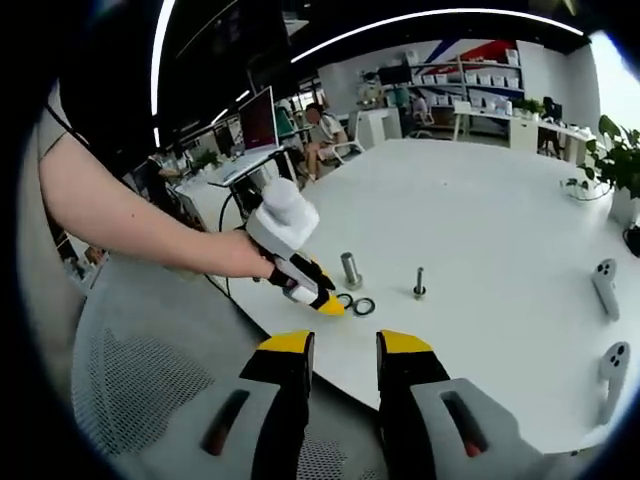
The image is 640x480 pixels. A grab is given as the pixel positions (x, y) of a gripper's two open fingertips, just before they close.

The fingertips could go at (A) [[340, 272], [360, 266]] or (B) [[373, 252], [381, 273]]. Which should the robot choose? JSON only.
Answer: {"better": "A", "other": "misses"}

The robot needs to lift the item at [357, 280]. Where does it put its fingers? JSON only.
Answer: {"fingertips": [[336, 274], [364, 265]]}

